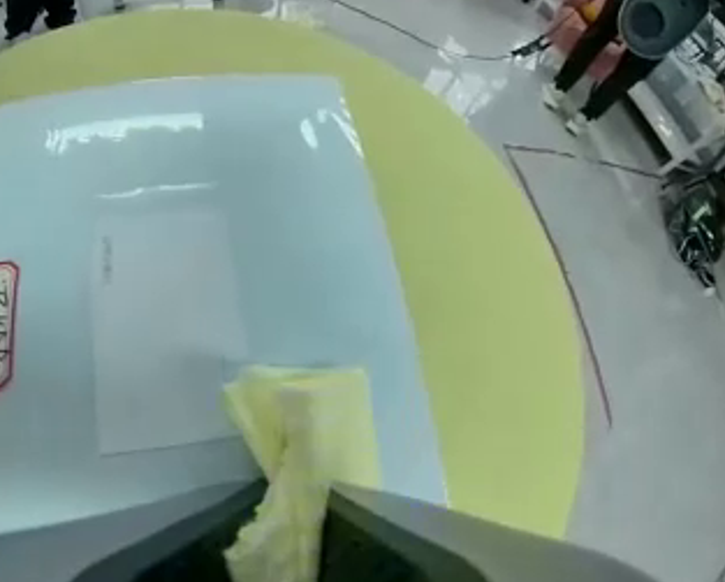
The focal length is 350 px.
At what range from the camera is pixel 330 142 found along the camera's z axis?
164mm

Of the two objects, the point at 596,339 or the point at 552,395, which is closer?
the point at 552,395

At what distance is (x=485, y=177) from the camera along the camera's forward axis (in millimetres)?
281

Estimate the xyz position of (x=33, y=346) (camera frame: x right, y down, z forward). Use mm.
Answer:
(-116, 19, 90)

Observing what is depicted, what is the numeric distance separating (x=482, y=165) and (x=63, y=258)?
295mm

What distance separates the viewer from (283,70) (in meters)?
0.258

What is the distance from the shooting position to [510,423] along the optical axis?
0.679 feet

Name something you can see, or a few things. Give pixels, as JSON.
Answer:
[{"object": "cloth", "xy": [299, 469]}]

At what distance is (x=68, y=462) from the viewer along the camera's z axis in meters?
0.082

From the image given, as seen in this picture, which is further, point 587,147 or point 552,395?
point 587,147

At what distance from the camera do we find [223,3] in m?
1.414

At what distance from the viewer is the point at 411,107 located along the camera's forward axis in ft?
0.933

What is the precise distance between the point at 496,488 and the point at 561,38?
2577 millimetres

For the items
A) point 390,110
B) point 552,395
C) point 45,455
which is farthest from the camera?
point 390,110

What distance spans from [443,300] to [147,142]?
0.188 metres

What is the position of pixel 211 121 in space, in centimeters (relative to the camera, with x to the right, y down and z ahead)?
(-6.9, -8.3, 14.9)

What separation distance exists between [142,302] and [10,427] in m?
0.067

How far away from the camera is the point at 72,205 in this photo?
0.370ft
